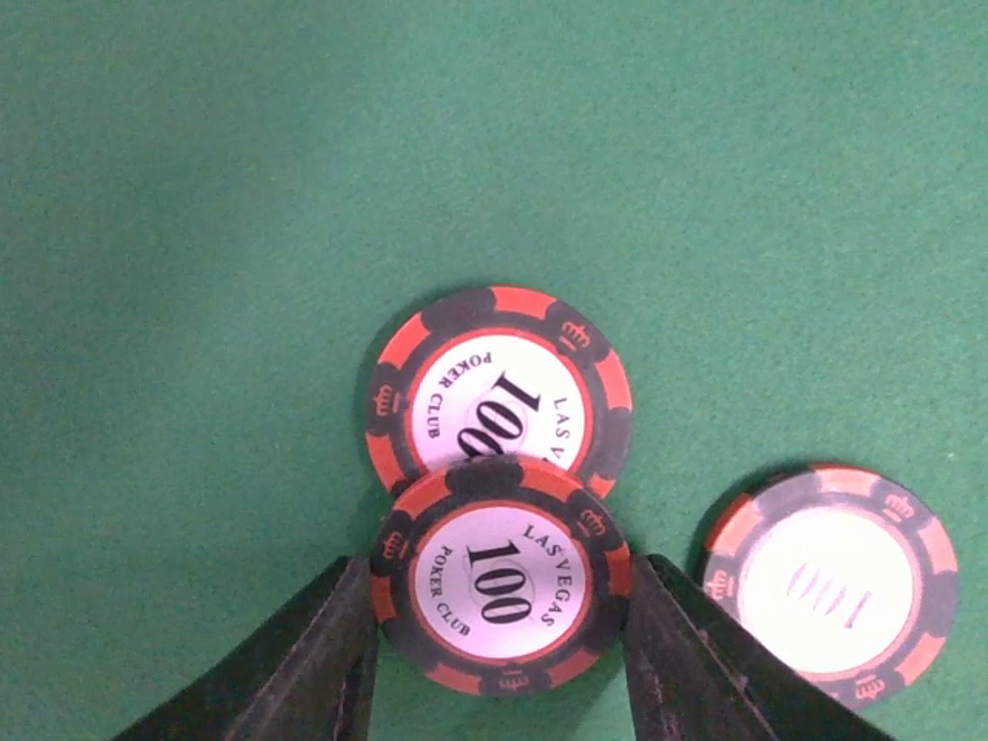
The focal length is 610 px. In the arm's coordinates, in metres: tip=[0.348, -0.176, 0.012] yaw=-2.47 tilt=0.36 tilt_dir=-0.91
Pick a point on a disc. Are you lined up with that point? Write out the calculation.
Disc: at (502, 562)
Spot straight below the gripper: (497, 593)
Offset right in the image ≈ 0.000 m
Offset up in the image ≈ 0.009 m
Image right, in the arm's axes = (cos(yaw), sin(yaw)) = (cos(-2.47), sin(-2.47)) = (-0.783, -0.622)
Image up, in the arm's axes = (-sin(yaw), cos(yaw)) = (0.622, -0.783)
Move = offset right * image right + offset up * image up = 0.000 * (-0.783, -0.622) + 0.009 * (0.622, -0.783) = (0.006, -0.007) m
Target = tip + move = (0.348, -0.176) + (0.006, -0.007) = (0.354, -0.183) m
Distance to move = sqrt(0.006^2 + (-0.007)^2) = 0.009 m
Lined up (within 0.02 m)? 0.009 < 0.02, so yes
